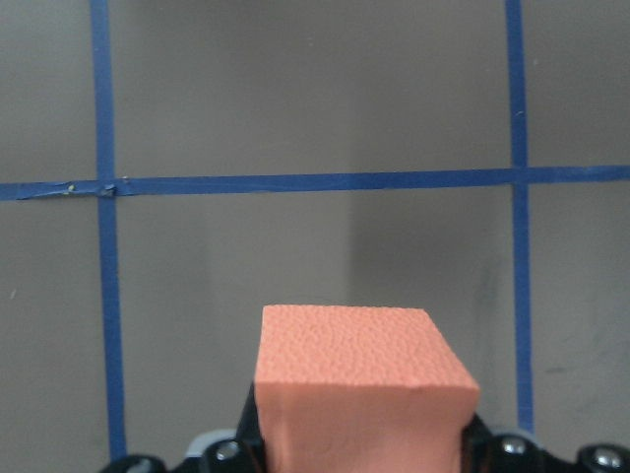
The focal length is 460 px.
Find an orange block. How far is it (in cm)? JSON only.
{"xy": [364, 391], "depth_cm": 11.5}
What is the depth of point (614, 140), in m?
0.278
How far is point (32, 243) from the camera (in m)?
0.262
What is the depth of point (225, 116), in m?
0.266
